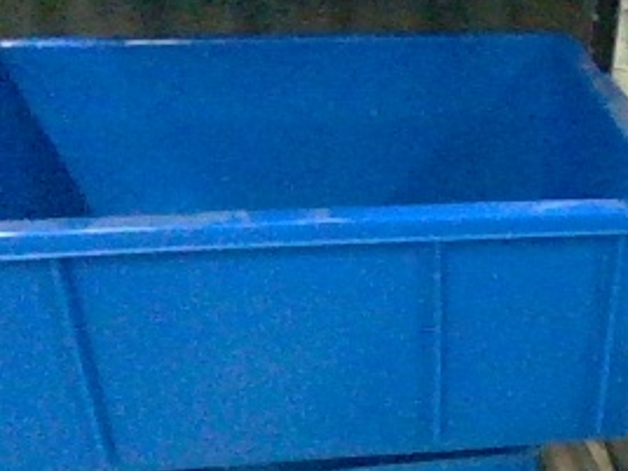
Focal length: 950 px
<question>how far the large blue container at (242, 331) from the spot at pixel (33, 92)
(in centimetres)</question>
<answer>Best guess: 35.1cm.</answer>
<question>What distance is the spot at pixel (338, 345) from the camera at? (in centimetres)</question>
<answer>About 51.4cm from the camera.</answer>
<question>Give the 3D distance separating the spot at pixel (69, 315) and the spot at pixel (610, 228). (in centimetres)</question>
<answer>It comes to 27.4cm.</answer>
